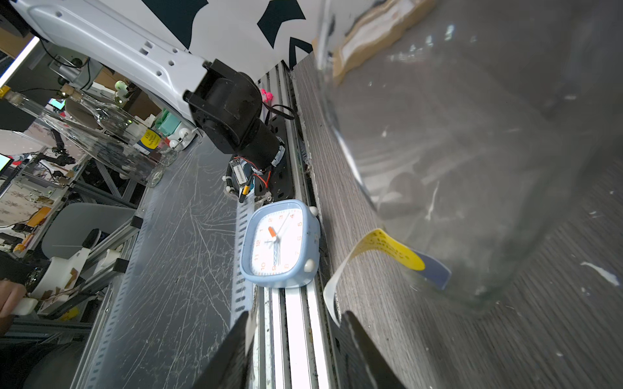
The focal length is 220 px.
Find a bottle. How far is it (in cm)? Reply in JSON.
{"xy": [115, 120], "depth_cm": 59.2}
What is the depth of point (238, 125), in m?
0.276
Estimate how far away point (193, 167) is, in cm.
56.9
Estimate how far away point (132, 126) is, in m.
0.612
